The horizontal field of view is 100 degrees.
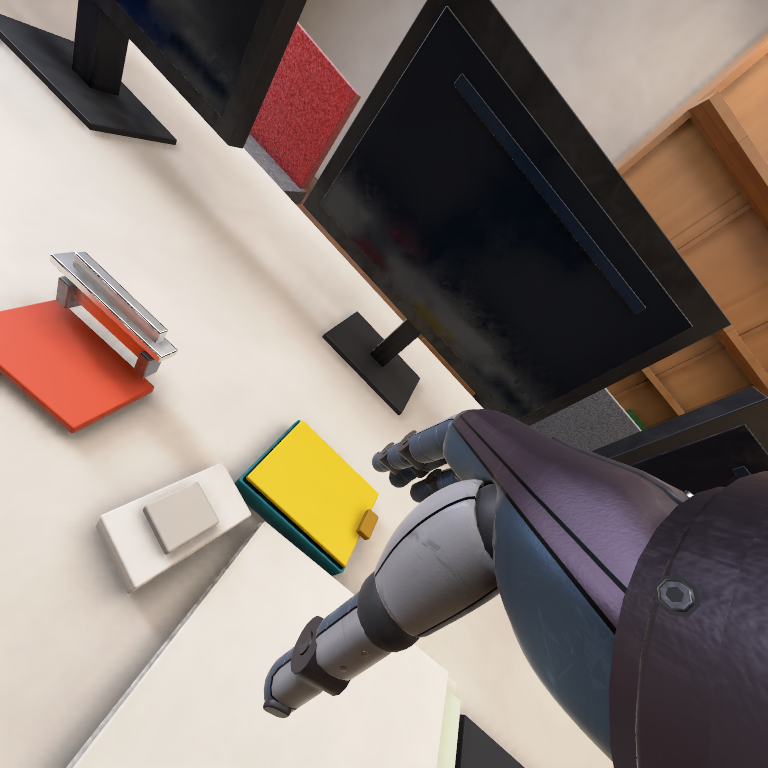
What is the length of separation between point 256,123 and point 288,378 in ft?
5.069

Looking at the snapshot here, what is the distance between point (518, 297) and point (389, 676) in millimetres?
533

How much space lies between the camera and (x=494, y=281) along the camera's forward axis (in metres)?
0.529

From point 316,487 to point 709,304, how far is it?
0.599 m

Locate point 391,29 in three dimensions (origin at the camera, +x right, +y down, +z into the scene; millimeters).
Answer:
(54, -2542, 2284)

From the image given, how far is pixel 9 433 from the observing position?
0.269 meters

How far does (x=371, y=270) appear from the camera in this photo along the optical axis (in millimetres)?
591

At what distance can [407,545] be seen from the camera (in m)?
0.076

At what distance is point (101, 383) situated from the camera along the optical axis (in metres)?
0.317

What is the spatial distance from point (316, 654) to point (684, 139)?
2.813 metres

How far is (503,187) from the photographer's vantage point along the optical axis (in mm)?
467

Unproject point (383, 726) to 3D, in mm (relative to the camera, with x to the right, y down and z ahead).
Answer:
(0, 320, 298)

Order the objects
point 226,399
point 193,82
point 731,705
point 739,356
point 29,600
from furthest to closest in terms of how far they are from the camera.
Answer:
1. point 739,356
2. point 193,82
3. point 226,399
4. point 29,600
5. point 731,705

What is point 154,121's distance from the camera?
618mm

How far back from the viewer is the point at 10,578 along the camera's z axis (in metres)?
0.230

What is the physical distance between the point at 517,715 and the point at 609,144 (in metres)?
3.058

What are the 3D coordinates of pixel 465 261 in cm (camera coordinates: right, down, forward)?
(13.6, -20.4, 53.0)

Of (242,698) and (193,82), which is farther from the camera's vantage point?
(193,82)

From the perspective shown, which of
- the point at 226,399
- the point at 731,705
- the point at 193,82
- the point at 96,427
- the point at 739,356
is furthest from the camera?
the point at 739,356

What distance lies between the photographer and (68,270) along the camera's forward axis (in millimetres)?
291

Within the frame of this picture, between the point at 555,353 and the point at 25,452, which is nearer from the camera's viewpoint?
the point at 25,452

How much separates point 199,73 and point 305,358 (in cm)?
44.8

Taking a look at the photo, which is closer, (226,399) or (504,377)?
(226,399)
